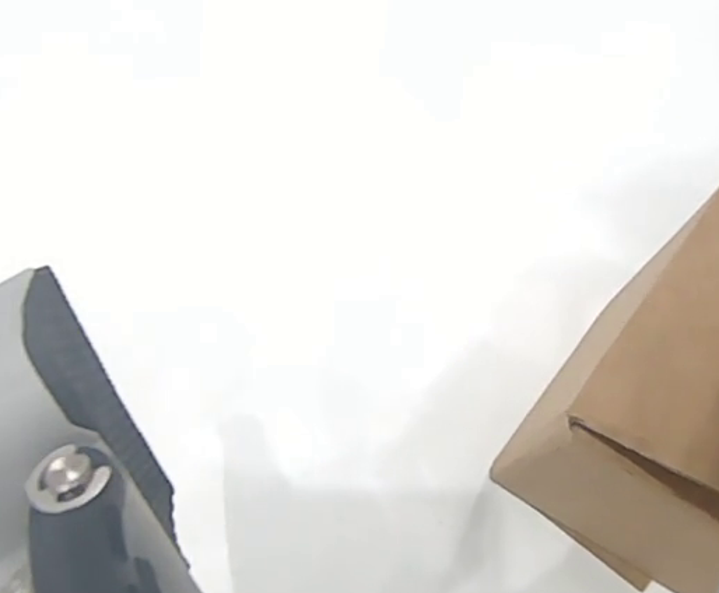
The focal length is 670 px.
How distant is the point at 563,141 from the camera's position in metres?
0.251

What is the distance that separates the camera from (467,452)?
0.682 ft

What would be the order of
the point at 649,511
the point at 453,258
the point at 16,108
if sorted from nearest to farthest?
1. the point at 649,511
2. the point at 453,258
3. the point at 16,108

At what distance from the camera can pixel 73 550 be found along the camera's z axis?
0.236 feet

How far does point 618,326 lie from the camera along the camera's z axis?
5.55 inches

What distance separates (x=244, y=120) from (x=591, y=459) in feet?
0.595

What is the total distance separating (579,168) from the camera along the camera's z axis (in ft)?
0.808

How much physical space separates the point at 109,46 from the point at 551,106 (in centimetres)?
17.2

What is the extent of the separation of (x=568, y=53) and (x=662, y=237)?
89 mm

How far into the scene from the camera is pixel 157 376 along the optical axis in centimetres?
21.8

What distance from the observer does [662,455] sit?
117mm

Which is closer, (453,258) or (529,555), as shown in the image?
(529,555)

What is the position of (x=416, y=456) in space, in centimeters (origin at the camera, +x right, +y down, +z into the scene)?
(1.8, 5.0, 20.8)

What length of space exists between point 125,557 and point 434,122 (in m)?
0.210

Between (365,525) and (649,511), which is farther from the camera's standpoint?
(365,525)

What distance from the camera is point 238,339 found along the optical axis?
0.729 feet

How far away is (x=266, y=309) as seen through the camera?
0.226 meters

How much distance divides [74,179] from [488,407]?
0.531ft

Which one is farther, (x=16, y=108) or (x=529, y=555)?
(x=16, y=108)

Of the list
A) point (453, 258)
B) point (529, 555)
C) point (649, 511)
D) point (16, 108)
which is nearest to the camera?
point (649, 511)

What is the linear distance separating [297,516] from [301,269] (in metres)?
0.080

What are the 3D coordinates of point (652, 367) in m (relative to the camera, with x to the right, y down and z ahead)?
(0.058, 0.014, 0.127)

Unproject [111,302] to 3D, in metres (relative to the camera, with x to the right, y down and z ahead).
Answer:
(-0.079, 0.002, 0.227)
